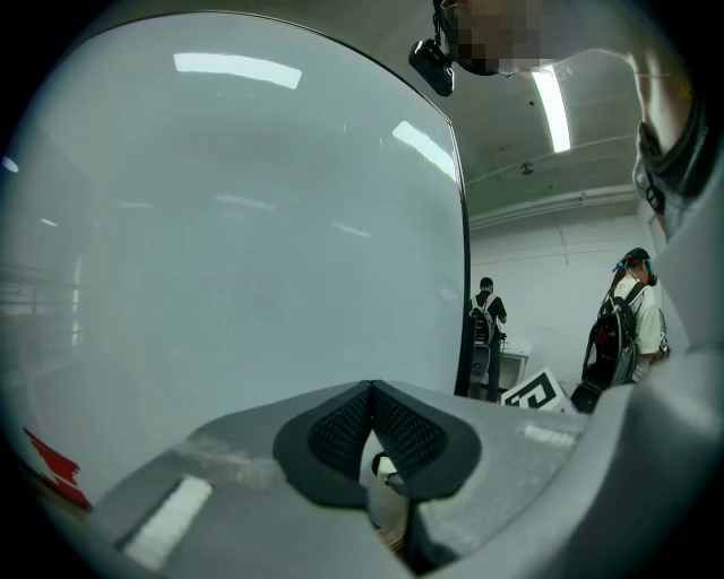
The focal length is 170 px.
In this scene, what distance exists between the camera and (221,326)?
0.368ft

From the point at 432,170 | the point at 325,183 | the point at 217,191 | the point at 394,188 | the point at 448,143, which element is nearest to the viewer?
the point at 217,191

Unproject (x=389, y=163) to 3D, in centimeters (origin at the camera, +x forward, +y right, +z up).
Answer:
(20.5, 3.6, 18.1)

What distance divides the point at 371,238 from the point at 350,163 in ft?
0.31

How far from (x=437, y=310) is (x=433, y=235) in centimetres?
11.6

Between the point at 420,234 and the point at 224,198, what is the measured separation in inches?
9.17

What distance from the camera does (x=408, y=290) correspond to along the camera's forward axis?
0.22m

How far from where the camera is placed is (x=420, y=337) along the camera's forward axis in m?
0.23

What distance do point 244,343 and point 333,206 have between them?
15.3 centimetres

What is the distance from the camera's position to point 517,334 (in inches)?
84.21

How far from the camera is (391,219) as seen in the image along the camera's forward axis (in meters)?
0.20

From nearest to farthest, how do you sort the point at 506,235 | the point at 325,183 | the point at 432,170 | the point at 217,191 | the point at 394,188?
the point at 217,191
the point at 325,183
the point at 394,188
the point at 432,170
the point at 506,235

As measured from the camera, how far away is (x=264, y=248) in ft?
0.43

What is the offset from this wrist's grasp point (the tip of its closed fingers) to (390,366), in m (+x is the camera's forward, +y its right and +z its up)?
(0.091, 0.025, -0.040)

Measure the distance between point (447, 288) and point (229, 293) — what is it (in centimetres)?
28.5

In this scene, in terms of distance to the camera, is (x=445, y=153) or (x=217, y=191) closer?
(x=217, y=191)

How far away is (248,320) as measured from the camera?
124mm

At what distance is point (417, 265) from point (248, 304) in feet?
0.67

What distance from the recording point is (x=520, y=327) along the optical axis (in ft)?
6.95

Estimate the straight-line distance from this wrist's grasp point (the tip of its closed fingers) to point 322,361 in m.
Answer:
0.07

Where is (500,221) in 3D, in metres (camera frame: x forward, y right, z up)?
(2.471, 2.459, 1.286)

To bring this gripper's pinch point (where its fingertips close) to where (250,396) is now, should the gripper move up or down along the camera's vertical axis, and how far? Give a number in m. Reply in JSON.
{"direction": "down", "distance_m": 0.038}

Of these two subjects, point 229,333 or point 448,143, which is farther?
point 448,143

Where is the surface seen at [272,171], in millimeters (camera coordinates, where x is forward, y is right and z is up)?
(131, -87, 115)

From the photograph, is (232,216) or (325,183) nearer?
(232,216)

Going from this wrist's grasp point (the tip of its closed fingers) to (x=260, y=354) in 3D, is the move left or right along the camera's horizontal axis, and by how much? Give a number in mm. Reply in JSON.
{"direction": "left", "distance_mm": 96}

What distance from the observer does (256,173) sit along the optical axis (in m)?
0.12
